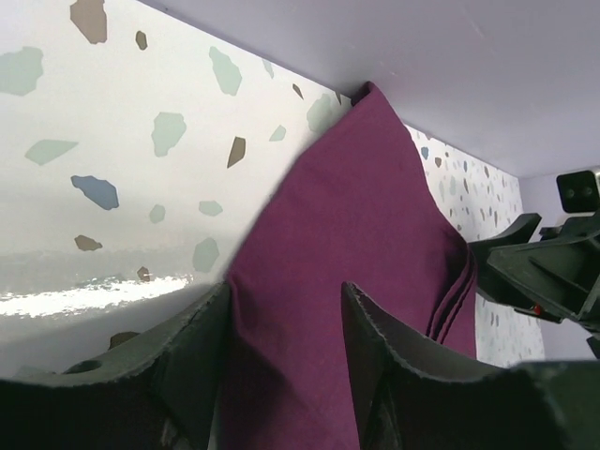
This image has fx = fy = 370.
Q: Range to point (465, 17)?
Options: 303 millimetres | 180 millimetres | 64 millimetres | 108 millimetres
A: 180 millimetres
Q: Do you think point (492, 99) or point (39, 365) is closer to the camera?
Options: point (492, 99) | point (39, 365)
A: point (39, 365)
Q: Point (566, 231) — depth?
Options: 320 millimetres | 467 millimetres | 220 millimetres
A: 320 millimetres
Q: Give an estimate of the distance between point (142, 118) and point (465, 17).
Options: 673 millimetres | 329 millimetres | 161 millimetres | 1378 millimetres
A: 161 millimetres
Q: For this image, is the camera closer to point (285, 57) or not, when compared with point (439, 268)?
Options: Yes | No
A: Yes
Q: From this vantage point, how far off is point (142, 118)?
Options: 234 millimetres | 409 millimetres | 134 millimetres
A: 134 millimetres
